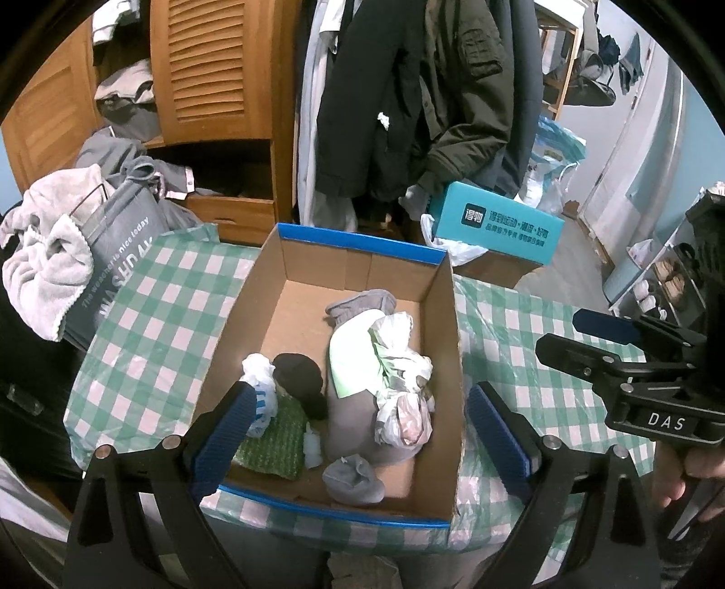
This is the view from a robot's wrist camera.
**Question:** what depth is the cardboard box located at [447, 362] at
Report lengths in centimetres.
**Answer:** Around 27.3 centimetres

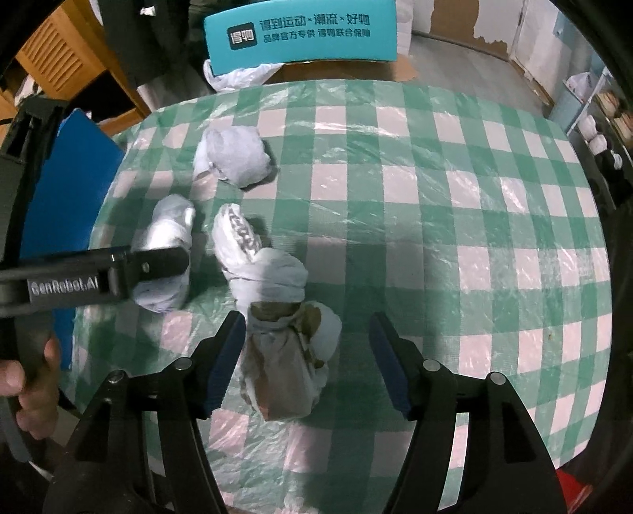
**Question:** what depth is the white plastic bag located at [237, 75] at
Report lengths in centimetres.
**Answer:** Around 35.0 centimetres

